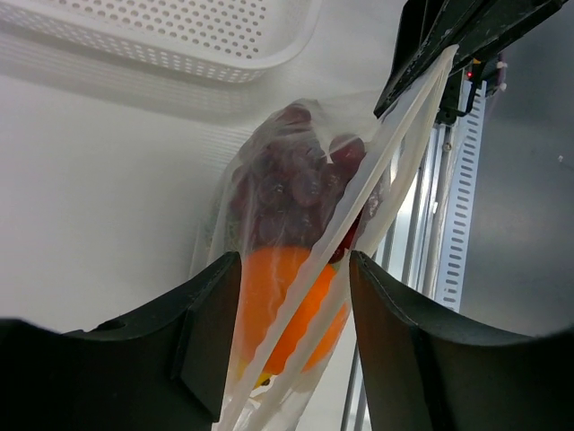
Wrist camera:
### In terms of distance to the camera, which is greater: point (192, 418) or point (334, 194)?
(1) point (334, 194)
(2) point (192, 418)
1

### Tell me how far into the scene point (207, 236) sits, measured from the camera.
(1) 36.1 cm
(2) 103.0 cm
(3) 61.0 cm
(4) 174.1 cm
1

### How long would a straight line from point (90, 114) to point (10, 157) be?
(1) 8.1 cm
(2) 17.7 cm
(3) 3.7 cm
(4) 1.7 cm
1

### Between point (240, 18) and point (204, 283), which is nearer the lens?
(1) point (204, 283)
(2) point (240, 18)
1

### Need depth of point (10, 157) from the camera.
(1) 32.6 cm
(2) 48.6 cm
1

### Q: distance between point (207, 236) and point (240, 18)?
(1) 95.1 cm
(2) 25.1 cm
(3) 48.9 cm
2

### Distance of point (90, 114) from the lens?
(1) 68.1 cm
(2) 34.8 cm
2

